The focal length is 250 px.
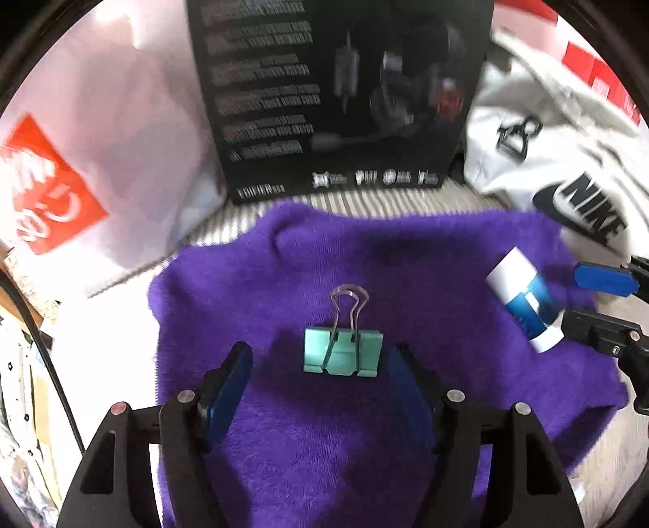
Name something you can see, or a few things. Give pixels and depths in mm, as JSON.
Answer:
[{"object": "purple towel", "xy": [365, 260], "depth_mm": 158}]

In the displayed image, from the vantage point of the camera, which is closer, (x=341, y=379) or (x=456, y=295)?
(x=341, y=379)

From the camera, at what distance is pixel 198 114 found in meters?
0.132

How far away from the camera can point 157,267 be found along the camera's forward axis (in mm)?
180

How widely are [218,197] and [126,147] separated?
0.351ft

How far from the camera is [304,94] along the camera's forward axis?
0.132 metres

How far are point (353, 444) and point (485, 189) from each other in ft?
0.848

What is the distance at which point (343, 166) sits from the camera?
191 millimetres

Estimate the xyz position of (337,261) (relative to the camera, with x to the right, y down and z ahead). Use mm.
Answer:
(10, -13, 154)

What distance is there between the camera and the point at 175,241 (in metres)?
0.177

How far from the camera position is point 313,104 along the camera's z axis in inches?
5.52

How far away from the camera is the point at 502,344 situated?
0.452 ft

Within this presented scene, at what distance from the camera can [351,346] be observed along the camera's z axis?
0.126 metres

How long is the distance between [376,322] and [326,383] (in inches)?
1.87

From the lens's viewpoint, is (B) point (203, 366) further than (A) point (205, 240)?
No

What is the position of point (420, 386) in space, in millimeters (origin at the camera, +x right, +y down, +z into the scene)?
(36, 38, 79)

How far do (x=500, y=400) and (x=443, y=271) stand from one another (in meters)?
0.102

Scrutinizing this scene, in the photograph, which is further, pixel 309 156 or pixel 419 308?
pixel 309 156
